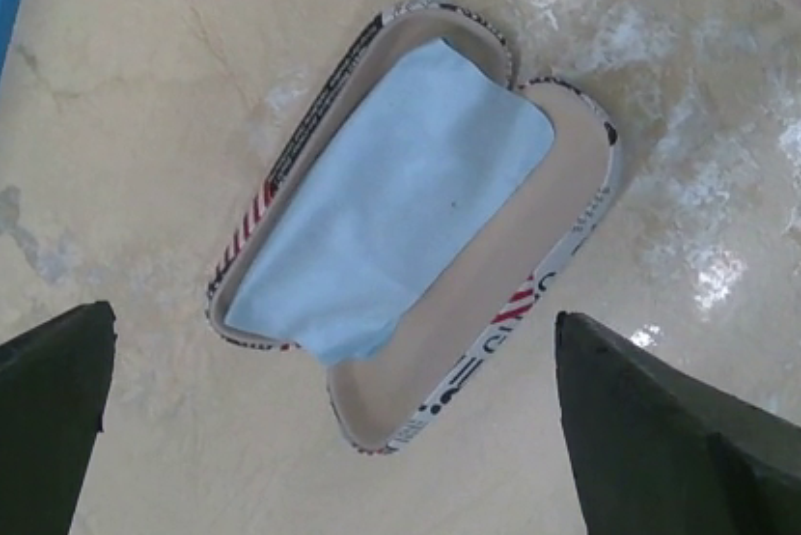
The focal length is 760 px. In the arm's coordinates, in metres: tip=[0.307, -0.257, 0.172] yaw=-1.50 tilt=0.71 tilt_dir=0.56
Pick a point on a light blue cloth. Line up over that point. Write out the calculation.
Light blue cloth: pixel (441, 143)
Going straight down, the gripper lands at: (490, 180)
Gap right in the picture ~ -0.016 m
Gap up in the picture ~ 0.014 m
Picture right, in the arm's axes = (cos(yaw), sin(yaw)) = (cos(-1.50), sin(-1.50)) = (0.071, -0.997)
Picture up, in the arm's axes = (-sin(yaw), cos(yaw)) = (0.997, 0.071)
Move = gap right * picture right + gap up * picture up = -0.016 * (0.071, -0.997) + 0.014 * (0.997, 0.071) = (0.013, 0.017) m
New position = tip + move = (0.307, -0.257) + (0.013, 0.017) = (0.320, -0.240) m
Distance to move = sqrt(0.013**2 + 0.017**2) = 0.021 m
Lined up to begin with (within 0.02 m)? 0.021 >= 0.02, so no
